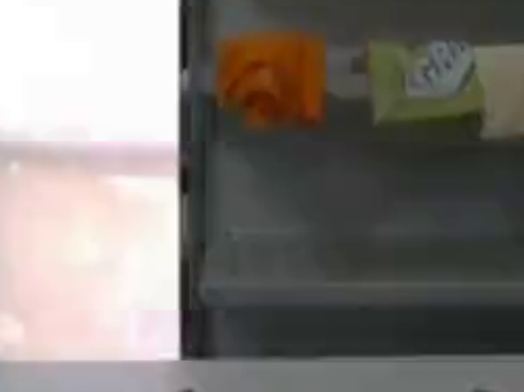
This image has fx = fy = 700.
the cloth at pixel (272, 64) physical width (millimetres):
177
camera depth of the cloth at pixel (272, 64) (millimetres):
1156
